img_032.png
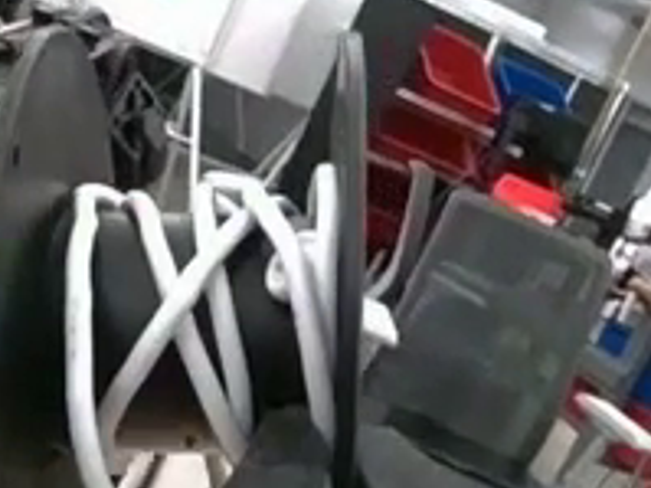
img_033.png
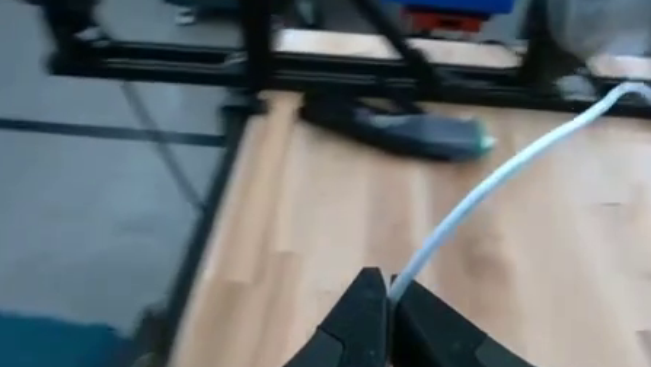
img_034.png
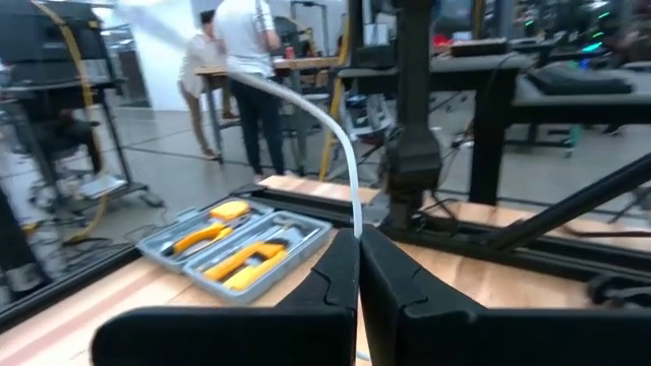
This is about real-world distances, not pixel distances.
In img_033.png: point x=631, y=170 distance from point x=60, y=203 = 5ft
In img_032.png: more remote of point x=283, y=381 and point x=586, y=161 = point x=586, y=161
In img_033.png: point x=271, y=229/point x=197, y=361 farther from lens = point x=271, y=229
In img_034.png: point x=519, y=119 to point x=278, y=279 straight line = 2ft
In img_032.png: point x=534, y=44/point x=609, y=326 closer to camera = point x=609, y=326
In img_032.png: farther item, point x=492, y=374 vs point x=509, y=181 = point x=509, y=181
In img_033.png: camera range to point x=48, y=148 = 6ft
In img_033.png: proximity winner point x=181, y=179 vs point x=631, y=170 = point x=631, y=170
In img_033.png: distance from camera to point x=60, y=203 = 5ft
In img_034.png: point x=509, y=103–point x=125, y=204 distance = 9ft
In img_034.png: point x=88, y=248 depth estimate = 7ft
